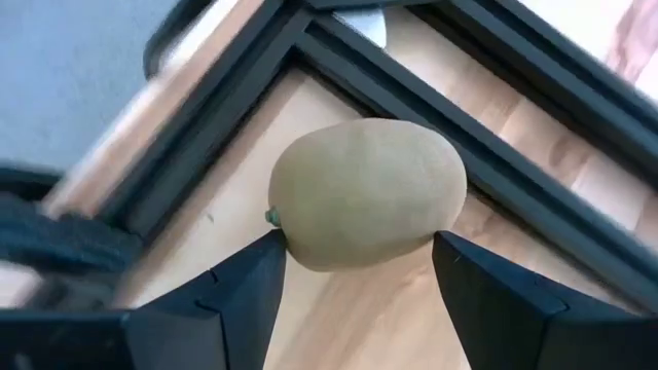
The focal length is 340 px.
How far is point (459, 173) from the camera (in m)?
0.104
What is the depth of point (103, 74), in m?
0.843
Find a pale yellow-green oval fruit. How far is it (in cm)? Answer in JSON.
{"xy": [368, 179], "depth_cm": 9.6}
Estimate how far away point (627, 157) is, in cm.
15.6
